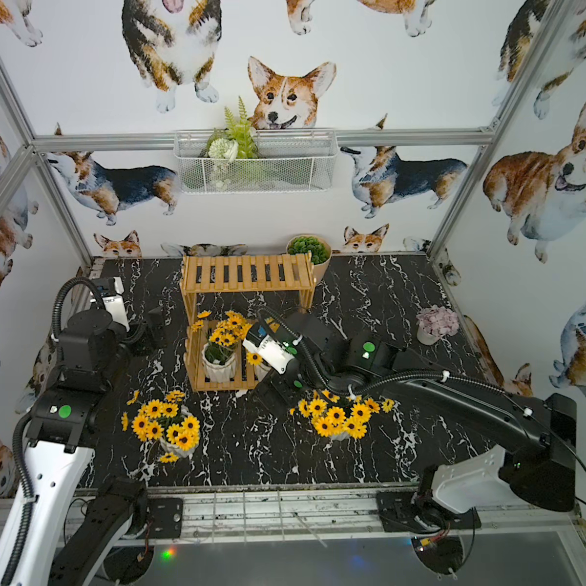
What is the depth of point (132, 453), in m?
0.844
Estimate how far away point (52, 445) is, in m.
0.431
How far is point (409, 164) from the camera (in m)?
1.029
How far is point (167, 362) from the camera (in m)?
0.989
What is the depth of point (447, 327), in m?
0.944
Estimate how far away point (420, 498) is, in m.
0.674
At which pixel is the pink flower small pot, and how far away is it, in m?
(436, 322), 0.951 m
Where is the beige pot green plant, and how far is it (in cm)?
(320, 250), 111.3 cm
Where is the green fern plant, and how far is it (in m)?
(237, 139), 0.835 m
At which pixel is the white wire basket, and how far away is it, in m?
(307, 159), 0.858 m
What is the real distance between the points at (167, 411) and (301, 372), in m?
0.318
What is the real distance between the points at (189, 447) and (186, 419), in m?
0.053
